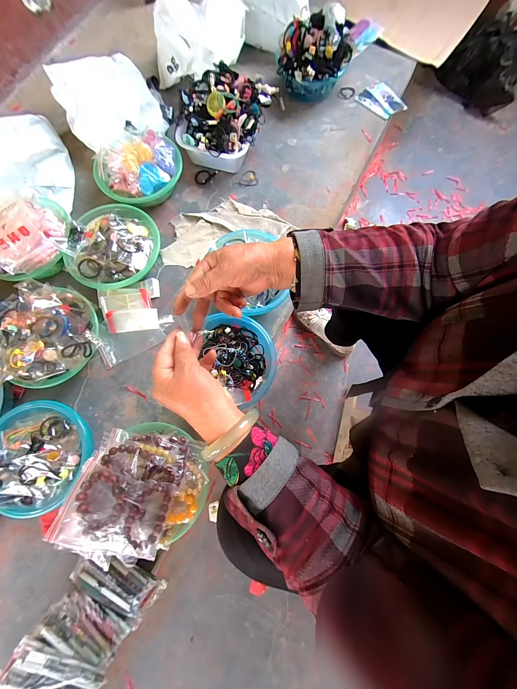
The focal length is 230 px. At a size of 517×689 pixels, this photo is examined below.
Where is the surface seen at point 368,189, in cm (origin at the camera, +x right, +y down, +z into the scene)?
(44.5, -62.7, 96.4)

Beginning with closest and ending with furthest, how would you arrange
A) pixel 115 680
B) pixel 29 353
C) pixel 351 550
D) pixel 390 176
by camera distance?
pixel 351 550 → pixel 29 353 → pixel 115 680 → pixel 390 176

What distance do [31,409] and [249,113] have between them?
3.013 feet

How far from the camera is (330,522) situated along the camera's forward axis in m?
0.218

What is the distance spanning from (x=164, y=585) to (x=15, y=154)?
1.301 m

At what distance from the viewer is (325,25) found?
67.1cm

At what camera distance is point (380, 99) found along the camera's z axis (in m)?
0.806

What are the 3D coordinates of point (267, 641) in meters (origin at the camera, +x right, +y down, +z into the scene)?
(0.023, 0.828, 0.612)

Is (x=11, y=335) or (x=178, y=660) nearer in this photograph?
(x=11, y=335)

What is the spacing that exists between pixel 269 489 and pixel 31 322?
24.16 inches

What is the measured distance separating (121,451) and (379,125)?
3.906 feet

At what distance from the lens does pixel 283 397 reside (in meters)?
0.762

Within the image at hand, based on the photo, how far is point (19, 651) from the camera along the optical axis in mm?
376

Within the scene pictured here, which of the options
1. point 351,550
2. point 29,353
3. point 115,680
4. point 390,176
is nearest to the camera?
point 351,550

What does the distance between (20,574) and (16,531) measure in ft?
0.286

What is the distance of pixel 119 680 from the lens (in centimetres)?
57.2

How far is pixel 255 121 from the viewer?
0.664 meters

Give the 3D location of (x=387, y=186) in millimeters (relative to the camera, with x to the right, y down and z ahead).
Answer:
(531, -649, 978)

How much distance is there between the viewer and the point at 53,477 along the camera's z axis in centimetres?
44.3

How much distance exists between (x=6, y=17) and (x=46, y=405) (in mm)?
1264

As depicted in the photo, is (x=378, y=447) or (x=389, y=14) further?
(x=389, y=14)

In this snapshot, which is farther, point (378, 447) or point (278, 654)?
point (278, 654)

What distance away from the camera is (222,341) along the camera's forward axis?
0.562 m
